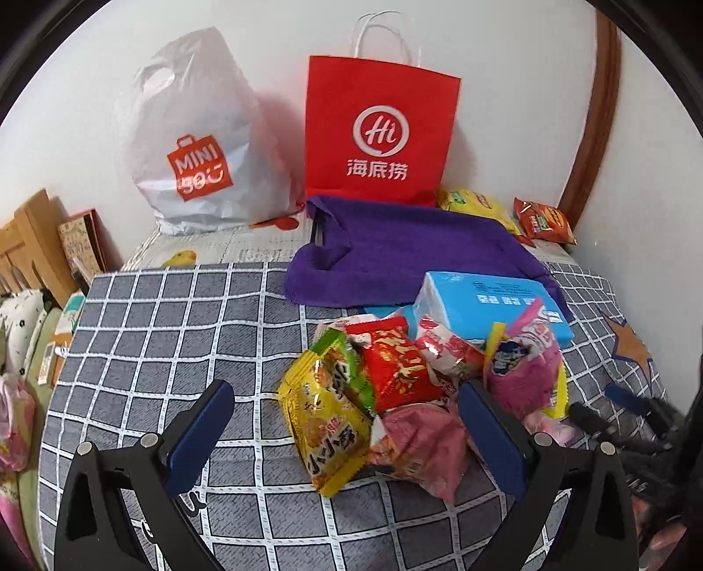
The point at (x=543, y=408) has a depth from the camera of 15.8 cm.
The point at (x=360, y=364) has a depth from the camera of 18.1 cm.
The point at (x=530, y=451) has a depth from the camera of 5.7 cm.
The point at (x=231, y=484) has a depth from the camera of 14.3 cm.
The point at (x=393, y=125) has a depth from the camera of 33.8 cm.
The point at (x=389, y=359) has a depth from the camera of 17.3 cm.
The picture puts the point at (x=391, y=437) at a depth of 13.9 cm.
